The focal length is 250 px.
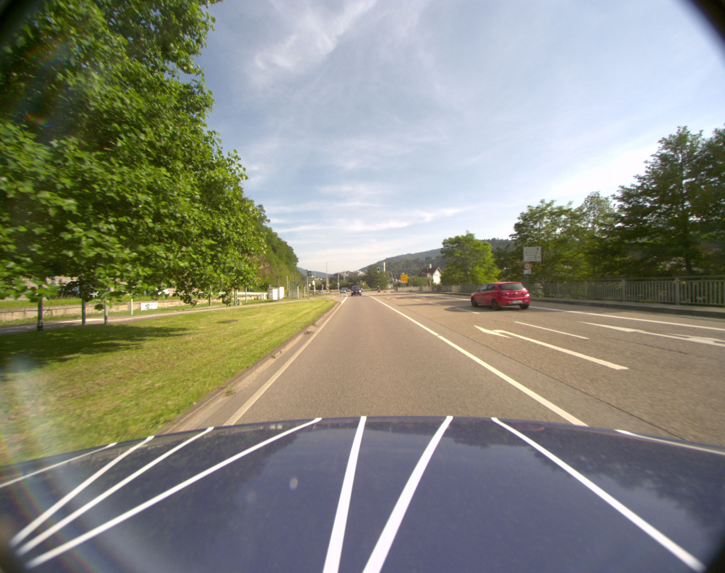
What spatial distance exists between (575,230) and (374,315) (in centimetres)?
2143

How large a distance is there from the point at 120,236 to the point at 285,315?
38.2 ft

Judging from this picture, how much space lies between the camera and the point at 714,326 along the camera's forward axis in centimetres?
771

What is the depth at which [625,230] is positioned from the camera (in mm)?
18086

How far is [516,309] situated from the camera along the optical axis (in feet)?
37.4

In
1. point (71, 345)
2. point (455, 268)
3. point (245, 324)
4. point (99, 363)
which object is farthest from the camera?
point (455, 268)

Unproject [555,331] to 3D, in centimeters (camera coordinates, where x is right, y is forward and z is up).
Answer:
(599, 795, -133)

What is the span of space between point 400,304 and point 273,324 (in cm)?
1192

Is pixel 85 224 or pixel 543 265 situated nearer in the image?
pixel 85 224

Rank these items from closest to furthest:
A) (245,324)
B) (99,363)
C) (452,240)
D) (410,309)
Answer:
(99,363)
(245,324)
(410,309)
(452,240)

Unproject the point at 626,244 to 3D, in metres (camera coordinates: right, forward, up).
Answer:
(20.21, 19.59, 3.43)

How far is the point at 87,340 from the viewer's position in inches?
370

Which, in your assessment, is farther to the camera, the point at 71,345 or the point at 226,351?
the point at 71,345

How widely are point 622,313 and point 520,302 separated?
14.4ft

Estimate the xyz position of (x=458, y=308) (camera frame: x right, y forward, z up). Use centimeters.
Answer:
(602, 1628, -121)

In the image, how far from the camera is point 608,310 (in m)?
12.1

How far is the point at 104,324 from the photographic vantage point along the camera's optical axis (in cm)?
1138

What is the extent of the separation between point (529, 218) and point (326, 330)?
2840 cm

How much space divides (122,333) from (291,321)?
6.71 metres

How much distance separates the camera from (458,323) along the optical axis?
10.6 metres

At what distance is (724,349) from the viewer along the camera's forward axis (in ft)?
17.9

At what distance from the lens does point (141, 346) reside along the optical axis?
833 centimetres

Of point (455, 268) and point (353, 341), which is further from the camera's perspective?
point (455, 268)
